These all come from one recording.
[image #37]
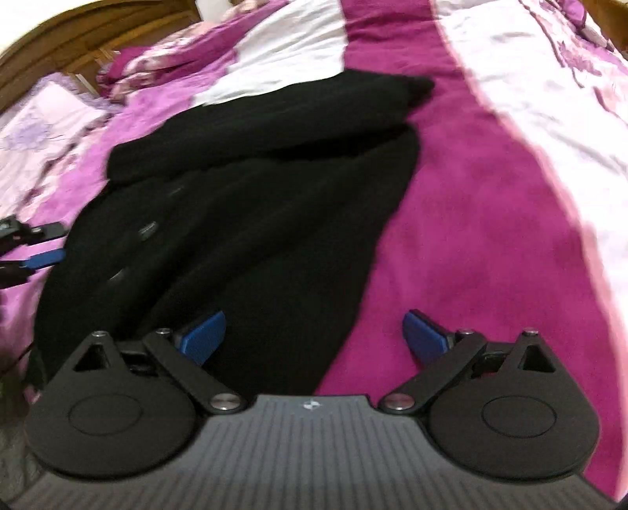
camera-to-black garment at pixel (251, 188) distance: 23.7 cm
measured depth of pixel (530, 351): 7.2 cm
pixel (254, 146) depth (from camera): 28.4 cm
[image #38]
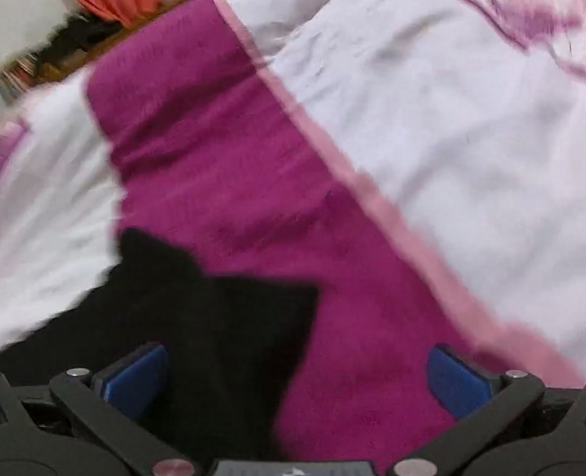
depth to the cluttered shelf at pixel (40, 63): 198.1 cm
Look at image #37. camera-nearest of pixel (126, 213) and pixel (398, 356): pixel (398, 356)
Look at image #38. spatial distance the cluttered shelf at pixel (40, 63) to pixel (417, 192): 259.7 cm
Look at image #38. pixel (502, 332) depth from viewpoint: 13.7 cm
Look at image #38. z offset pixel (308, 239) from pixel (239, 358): 5.7 cm
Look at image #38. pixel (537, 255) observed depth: 15.1 cm
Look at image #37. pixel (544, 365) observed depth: 6.4 cm
